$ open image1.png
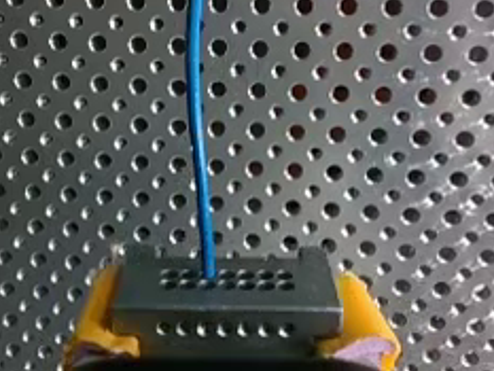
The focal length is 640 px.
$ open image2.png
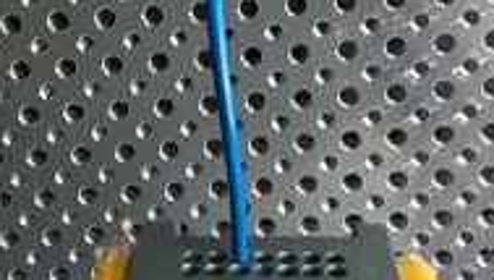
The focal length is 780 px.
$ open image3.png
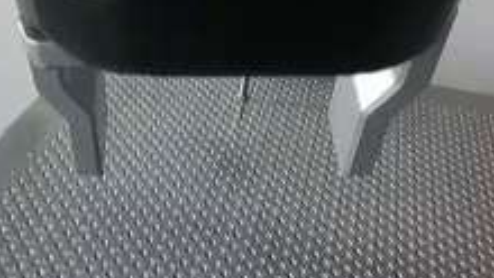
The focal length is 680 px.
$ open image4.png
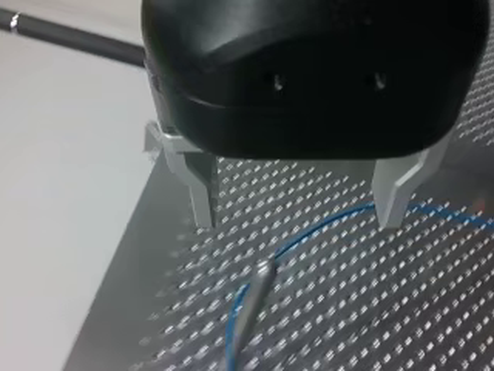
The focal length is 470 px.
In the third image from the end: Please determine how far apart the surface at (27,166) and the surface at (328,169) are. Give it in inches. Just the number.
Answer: 5.3
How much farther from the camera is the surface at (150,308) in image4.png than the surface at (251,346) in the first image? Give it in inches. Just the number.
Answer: 10.2
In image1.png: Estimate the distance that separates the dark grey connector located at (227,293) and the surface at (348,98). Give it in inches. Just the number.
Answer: 8.4
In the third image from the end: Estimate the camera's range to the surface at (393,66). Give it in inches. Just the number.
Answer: 13.0
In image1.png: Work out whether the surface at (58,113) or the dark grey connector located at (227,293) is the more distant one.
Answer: surface at (58,113)
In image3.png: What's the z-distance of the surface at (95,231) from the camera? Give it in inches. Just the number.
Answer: 26.2
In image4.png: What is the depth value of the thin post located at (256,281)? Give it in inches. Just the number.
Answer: 9.4
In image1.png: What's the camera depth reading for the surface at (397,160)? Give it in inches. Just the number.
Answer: 12.7
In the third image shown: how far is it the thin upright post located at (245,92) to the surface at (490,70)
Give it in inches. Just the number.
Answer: 38.3
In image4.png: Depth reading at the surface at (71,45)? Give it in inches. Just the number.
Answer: 25.7
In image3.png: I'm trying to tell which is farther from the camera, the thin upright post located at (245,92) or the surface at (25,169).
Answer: thin upright post located at (245,92)
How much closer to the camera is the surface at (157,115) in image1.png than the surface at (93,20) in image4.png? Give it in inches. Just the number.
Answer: 14.4
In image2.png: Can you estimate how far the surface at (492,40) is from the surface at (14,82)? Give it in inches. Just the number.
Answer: 8.0
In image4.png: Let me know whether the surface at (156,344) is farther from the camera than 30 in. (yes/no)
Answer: no
